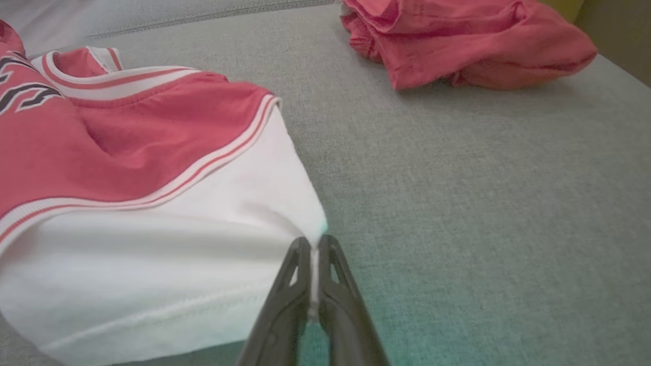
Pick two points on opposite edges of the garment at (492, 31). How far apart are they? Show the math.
Real size ≈ 15.0 cm
Edges: (349, 31), (581, 31)
Apparent size = 581 - 349 = 232 px
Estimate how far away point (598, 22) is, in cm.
48.7
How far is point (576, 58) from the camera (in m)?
0.186
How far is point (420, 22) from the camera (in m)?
0.174
